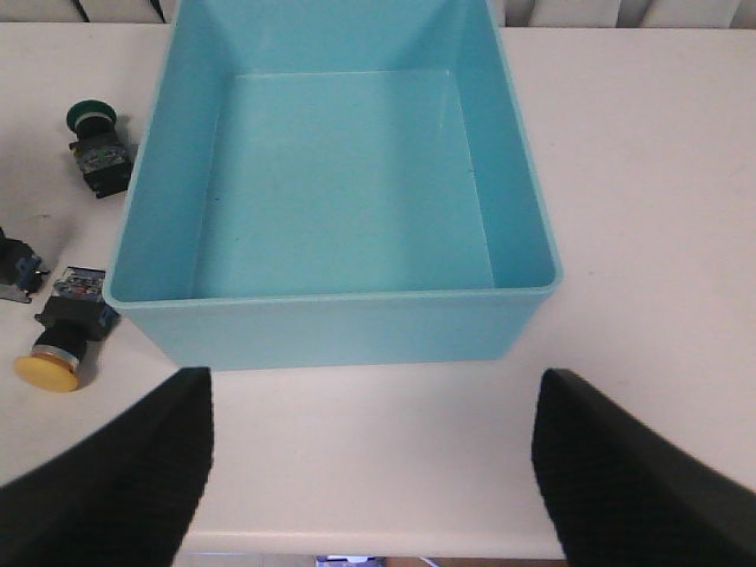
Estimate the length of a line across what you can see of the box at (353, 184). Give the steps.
Real size ~ 23.6 cm
Edge pixels: (131, 184), (536, 184)
Size in pixels = 536 - 131 = 405 px
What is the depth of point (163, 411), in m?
0.092
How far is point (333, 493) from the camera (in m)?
0.350
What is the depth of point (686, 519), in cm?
6.7
